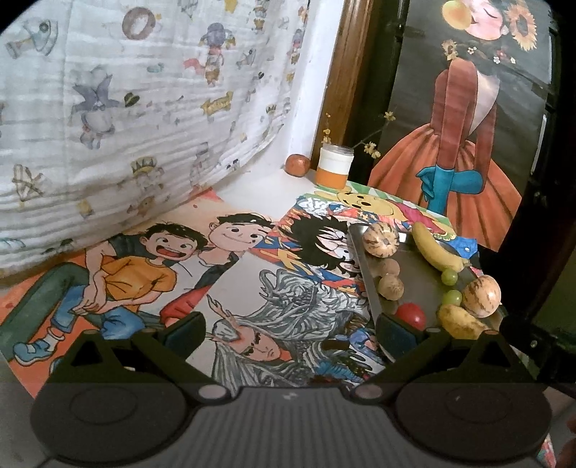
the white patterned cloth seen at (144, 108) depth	204 millimeters
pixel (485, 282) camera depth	252 millimeters
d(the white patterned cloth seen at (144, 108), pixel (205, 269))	176 millimeters
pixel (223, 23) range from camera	234 millimeters
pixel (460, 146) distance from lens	731 millimeters
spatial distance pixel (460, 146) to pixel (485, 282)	712 millimeters
